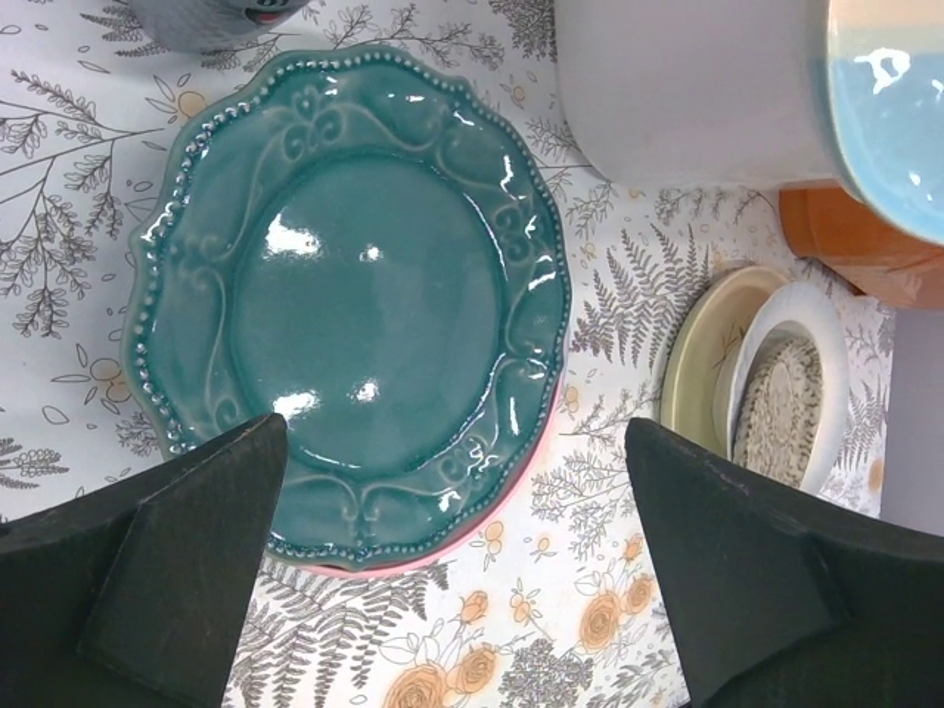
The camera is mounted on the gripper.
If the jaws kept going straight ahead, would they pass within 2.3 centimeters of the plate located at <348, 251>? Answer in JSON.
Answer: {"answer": false}
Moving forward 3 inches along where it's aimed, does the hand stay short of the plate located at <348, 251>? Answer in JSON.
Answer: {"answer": true}
